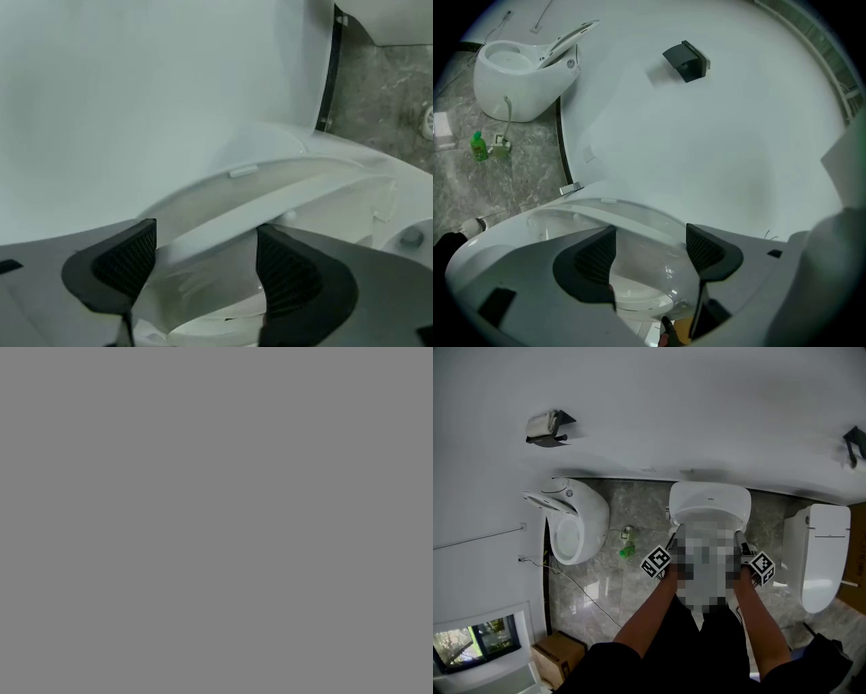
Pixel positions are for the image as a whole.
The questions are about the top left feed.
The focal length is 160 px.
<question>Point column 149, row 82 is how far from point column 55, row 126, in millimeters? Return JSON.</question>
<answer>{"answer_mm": 253}</answer>
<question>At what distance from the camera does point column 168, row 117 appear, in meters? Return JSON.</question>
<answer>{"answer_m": 0.389}</answer>
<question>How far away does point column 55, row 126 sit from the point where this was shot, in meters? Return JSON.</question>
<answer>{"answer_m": 0.275}</answer>
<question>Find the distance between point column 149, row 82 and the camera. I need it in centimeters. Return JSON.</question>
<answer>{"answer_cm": 33.2}</answer>
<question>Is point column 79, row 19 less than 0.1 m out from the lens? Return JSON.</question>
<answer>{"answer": false}</answer>
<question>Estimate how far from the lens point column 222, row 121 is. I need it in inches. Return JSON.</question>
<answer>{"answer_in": 18.2}</answer>
